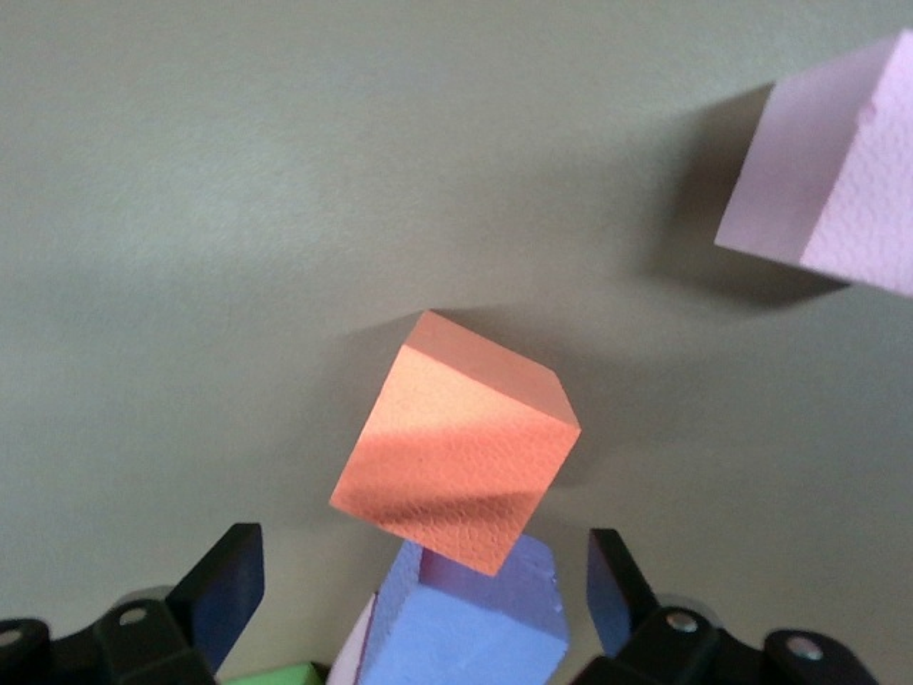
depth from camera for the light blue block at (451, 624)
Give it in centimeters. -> Looks like 19.0 cm.
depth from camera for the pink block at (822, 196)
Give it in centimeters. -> Looks like 15.0 cm.
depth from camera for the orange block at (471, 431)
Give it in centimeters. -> Looks like 16.7 cm.
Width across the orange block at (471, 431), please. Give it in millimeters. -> Roughly 58 mm.
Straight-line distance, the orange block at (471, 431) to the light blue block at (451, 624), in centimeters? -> About 7.4 cm.
